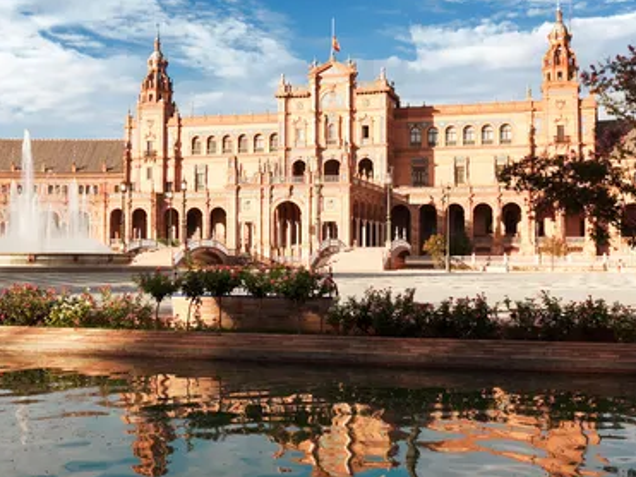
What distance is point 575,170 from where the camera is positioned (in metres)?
15.1

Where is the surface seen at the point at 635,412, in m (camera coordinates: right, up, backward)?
(3.96, -2.18, -10.87)

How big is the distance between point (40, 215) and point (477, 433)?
50194mm

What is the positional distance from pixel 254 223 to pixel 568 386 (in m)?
60.3

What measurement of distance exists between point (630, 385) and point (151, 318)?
29.0 ft

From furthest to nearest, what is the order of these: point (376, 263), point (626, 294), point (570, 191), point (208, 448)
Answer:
1. point (376, 263)
2. point (626, 294)
3. point (570, 191)
4. point (208, 448)

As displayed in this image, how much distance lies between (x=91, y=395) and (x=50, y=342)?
3.98 metres

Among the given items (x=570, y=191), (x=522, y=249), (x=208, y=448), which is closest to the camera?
(x=208, y=448)

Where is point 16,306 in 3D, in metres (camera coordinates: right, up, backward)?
(-6.08, -1.37, -16.62)

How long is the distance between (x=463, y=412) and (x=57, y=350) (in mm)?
7692

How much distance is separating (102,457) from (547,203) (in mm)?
9655

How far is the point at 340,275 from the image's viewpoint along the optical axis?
49408 mm

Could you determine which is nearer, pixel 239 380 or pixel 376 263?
pixel 239 380

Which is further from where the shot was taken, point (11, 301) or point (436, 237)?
point (436, 237)

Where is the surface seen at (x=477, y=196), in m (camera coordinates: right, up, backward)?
(15.10, 4.01, -80.74)

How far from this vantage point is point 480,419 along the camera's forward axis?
10.3 meters

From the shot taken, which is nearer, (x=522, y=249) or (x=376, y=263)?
(x=376, y=263)

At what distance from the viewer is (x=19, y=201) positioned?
5499 centimetres

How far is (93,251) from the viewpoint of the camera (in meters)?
49.6

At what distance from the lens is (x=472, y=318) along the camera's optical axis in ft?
49.1

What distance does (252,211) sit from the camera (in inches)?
2832

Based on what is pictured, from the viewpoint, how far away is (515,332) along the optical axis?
14.9m

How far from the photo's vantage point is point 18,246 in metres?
48.8
